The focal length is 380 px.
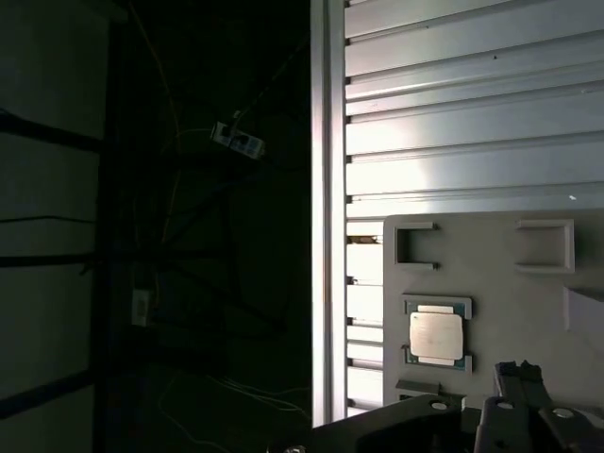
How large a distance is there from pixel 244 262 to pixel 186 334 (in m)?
0.364

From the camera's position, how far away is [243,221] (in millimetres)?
1322

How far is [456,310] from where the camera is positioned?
11.36 inches

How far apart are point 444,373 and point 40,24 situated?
67.94 inches

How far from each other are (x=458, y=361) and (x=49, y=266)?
1.528 m

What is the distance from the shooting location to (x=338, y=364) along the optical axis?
330mm

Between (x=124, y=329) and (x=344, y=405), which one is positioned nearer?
(x=344, y=405)

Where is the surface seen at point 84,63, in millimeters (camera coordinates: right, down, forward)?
(-869, -685, 1490)

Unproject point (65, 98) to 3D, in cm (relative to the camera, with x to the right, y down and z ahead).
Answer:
(-90.3, -52.0, 142.4)

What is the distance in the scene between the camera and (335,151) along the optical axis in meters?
0.338

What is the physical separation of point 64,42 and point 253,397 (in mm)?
1501

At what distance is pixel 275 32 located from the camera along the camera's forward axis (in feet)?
4.280

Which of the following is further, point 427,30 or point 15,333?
point 15,333

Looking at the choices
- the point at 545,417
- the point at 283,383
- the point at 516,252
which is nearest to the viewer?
the point at 545,417

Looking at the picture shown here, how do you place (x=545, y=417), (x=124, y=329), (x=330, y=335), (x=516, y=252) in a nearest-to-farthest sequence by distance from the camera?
(x=545, y=417)
(x=516, y=252)
(x=330, y=335)
(x=124, y=329)

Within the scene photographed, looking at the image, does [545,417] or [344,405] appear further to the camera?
[344,405]

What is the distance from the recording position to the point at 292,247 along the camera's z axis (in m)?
1.258

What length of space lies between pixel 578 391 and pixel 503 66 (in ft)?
0.828

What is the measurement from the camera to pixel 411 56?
1.055 ft

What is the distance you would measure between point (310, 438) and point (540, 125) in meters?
0.303

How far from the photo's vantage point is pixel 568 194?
28.4cm

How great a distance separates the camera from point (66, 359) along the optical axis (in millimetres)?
1449

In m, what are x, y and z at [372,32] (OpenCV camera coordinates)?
(0.065, -0.181, 0.334)
